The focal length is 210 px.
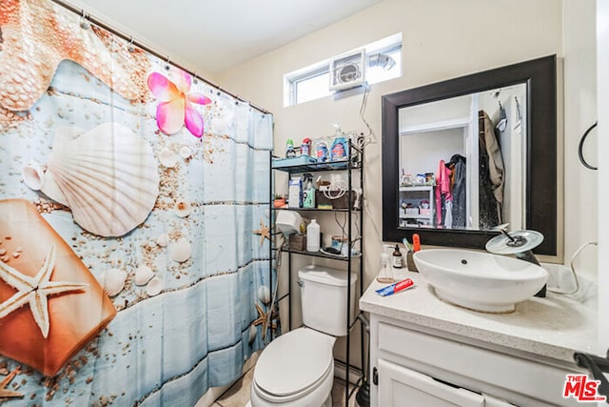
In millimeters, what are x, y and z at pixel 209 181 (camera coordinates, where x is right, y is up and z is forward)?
(-579, 134, 1312)

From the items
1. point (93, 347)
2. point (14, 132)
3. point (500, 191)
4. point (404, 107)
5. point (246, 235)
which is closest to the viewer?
point (14, 132)

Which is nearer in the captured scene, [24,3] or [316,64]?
[24,3]

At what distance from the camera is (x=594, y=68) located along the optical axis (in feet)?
2.61

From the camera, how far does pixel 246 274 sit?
154 cm

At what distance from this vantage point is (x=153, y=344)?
3.47 feet

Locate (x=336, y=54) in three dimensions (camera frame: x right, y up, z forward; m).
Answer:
(0.23, 1.06, 1.53)

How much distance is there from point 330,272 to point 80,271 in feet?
4.06

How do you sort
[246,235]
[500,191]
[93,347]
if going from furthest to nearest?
[246,235], [500,191], [93,347]

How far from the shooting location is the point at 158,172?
109 cm

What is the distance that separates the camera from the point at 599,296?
20.1 inches

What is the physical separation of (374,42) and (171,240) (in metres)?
1.72

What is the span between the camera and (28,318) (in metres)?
0.74

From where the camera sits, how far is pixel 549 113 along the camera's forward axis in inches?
38.3

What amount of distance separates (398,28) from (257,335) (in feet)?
7.51

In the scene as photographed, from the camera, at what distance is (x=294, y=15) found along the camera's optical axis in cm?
146

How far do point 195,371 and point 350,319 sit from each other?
944 millimetres

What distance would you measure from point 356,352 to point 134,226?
1.53 meters

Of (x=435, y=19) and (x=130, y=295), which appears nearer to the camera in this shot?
(x=130, y=295)

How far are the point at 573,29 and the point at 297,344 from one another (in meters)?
1.97

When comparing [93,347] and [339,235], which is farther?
[339,235]

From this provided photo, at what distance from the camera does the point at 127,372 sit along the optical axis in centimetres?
97

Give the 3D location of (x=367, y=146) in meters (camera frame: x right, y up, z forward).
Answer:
(0.42, 0.38, 1.42)
